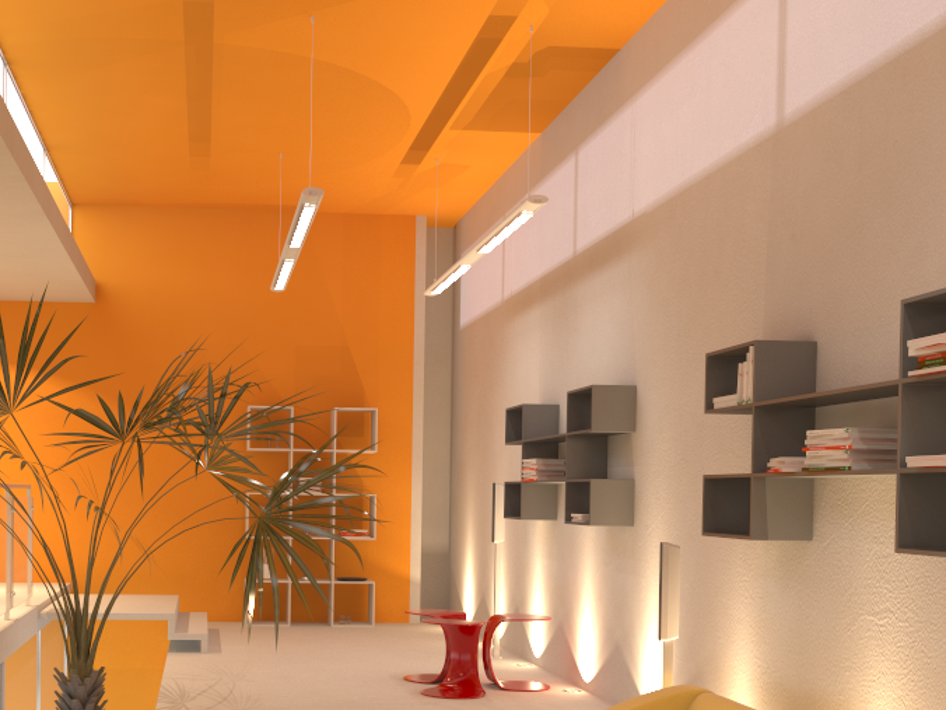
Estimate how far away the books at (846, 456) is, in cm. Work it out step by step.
Endpoints: (806, 454), (896, 454)
Real span ≈ 31.5 cm
Span in pixels = 896 - 806 = 90 px
Focal length ≈ 1240 px
Depth = focal length · real span / span in pixels = 1240 · 31.5 / 90 = 434.0 cm
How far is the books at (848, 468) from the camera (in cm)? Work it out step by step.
Endpoints: (801, 470), (896, 467)
Real span ≈ 33.1 cm
Span in pixels = √((896 - 801)² + (470 - 467)²) = 95 px
Depth = focal length · real span / span in pixels = 1240 · 33.1 / 95 = 432.0 cm
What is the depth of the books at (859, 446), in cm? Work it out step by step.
Endpoints: (804, 447), (896, 442)
Real span ≈ 32.0 cm
Span in pixels = √((896 - 804)² + (447 - 442)²) = 92 px
Depth = focal length · real span / span in pixels = 1240 · 32.0 / 92 = 431.3 cm
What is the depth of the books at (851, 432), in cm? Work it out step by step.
Endpoints: (807, 431), (897, 433)
Real span ≈ 31.5 cm
Span in pixels = √((897 - 807)² + (433 - 431)²) = 90 px
Depth = focal length · real span / span in pixels = 1240 · 31.5 / 90 = 434.0 cm
